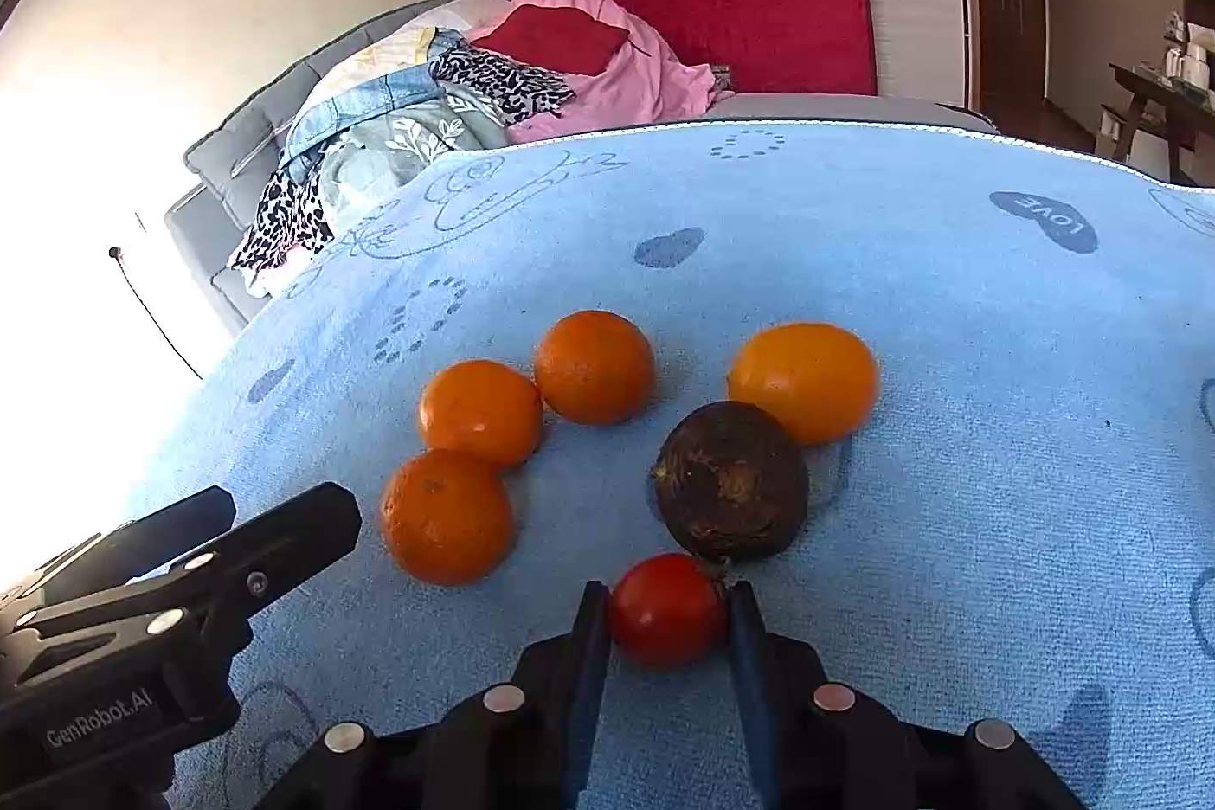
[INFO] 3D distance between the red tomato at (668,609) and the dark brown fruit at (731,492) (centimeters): 3.4
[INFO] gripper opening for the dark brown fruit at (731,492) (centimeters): 3.9
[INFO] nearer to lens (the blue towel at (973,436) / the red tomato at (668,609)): red tomato
